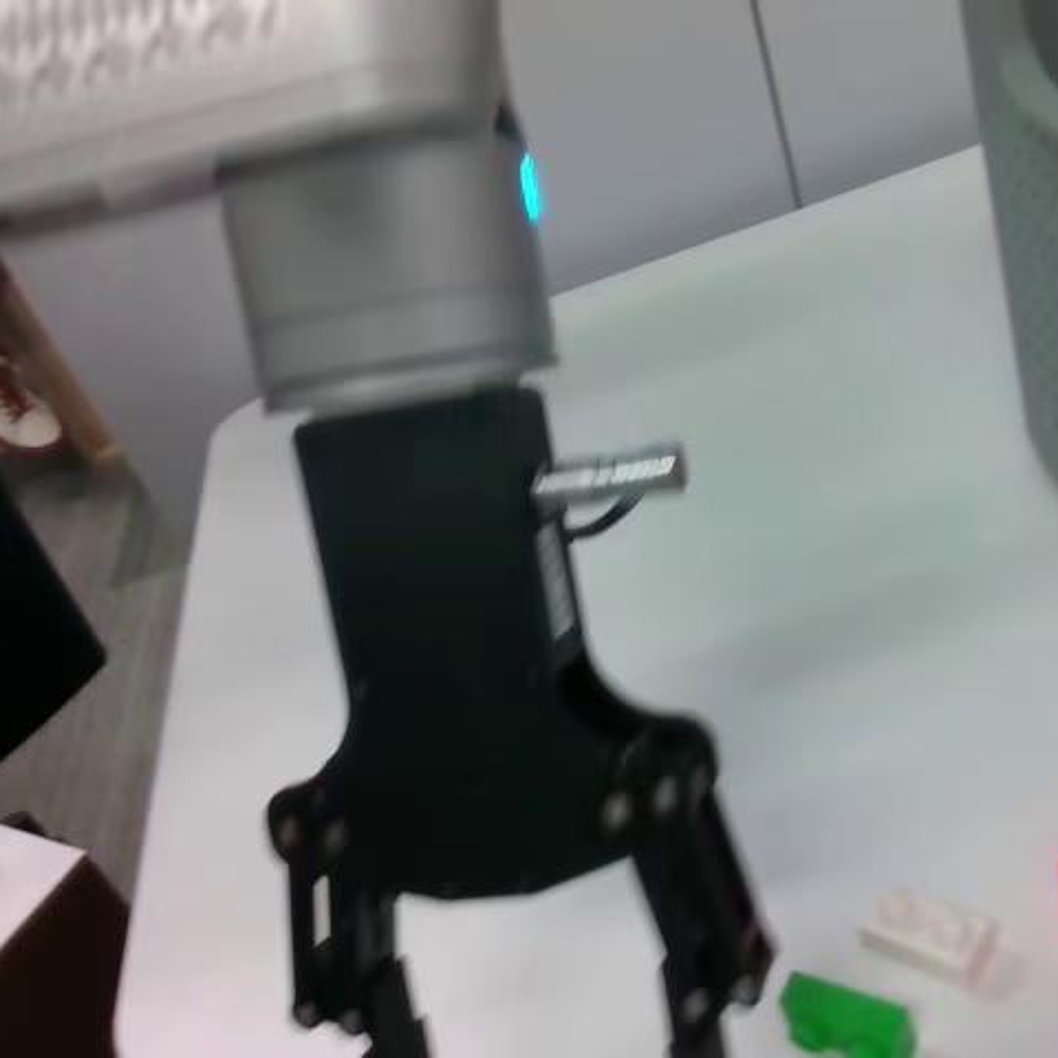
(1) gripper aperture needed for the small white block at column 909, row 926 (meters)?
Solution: 0.017 m
